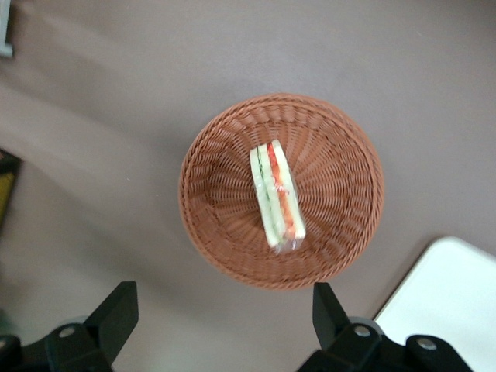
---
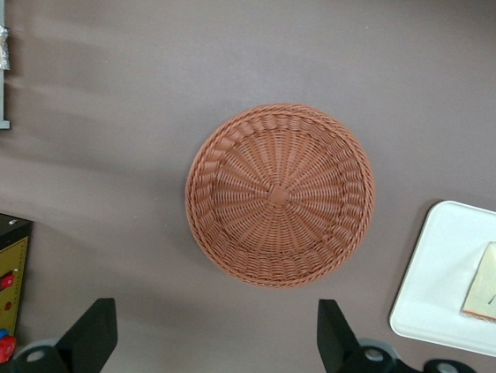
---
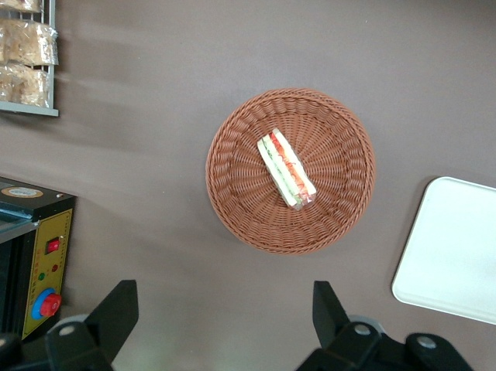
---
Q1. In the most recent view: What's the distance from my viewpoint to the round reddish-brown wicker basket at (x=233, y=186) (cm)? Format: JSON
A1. {"answer_cm": 57}

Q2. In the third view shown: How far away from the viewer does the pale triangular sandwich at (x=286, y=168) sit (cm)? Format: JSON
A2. {"answer_cm": 48}

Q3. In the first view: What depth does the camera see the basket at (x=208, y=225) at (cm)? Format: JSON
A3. {"answer_cm": 48}

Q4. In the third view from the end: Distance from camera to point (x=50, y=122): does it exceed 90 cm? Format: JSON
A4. {"answer": false}

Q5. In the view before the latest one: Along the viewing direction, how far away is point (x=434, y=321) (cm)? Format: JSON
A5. {"answer_cm": 63}

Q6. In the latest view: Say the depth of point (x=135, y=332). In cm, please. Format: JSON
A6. {"answer_cm": 65}

